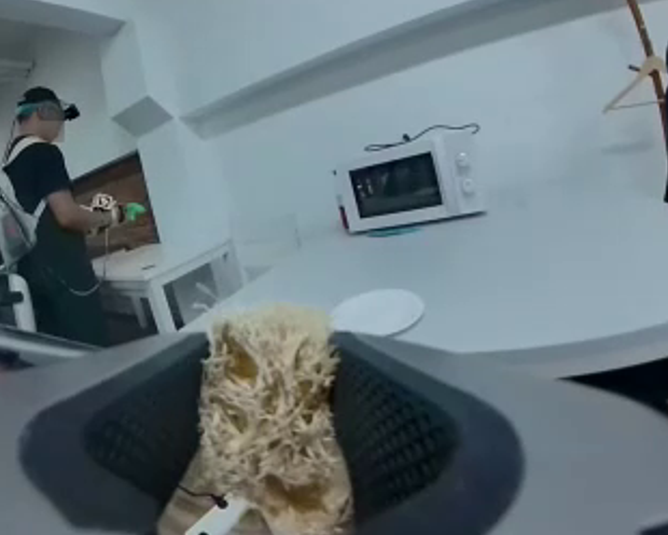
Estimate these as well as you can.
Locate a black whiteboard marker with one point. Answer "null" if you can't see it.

null

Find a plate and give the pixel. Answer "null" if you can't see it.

<380, 313>

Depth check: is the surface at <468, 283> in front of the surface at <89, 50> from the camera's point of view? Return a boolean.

True

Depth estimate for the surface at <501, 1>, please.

97.1 cm.

